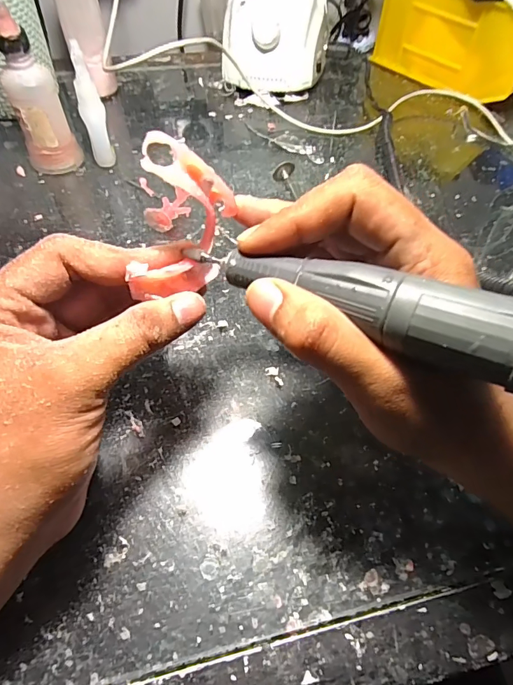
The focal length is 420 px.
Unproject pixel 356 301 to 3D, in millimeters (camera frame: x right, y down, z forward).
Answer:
(34, -14, 142)

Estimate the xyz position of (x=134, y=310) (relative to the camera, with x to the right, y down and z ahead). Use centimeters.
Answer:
(-5.0, -1.3, 17.7)

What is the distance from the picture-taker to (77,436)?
15.4 cm

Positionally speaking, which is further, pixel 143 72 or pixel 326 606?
pixel 143 72

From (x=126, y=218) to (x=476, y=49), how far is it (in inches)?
15.57

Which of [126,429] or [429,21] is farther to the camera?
[429,21]

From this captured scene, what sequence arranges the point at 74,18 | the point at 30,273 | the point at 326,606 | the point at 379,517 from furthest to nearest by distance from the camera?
the point at 74,18 > the point at 379,517 > the point at 326,606 > the point at 30,273

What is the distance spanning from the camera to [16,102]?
337 millimetres

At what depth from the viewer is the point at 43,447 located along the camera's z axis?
0.15m

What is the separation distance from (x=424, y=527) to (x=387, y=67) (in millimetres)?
521

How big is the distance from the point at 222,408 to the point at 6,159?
31.5 centimetres

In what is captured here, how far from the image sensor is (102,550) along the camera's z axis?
0.672ft

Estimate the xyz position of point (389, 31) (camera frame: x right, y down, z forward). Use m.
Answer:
(0.151, -0.349, 0.490)

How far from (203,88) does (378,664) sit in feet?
1.72

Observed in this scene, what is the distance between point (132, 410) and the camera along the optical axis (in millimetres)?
248

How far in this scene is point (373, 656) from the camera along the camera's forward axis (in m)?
0.18

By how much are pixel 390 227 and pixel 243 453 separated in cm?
14.8

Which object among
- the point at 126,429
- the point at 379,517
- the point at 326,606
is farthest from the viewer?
the point at 126,429

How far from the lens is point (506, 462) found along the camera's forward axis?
0.16m

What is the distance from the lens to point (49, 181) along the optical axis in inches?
14.67

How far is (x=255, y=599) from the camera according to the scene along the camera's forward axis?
0.635ft

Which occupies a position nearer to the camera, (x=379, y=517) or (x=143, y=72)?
(x=379, y=517)

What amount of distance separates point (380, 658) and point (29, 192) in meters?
0.41
